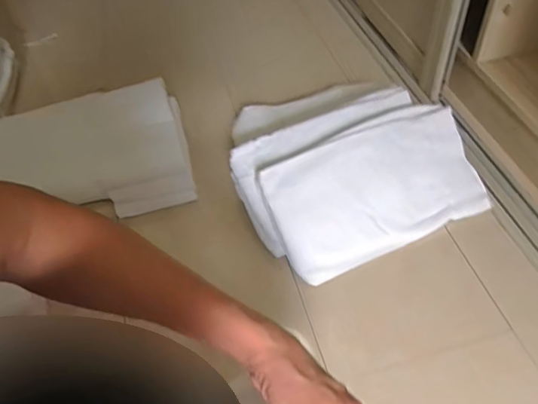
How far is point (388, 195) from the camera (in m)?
0.74
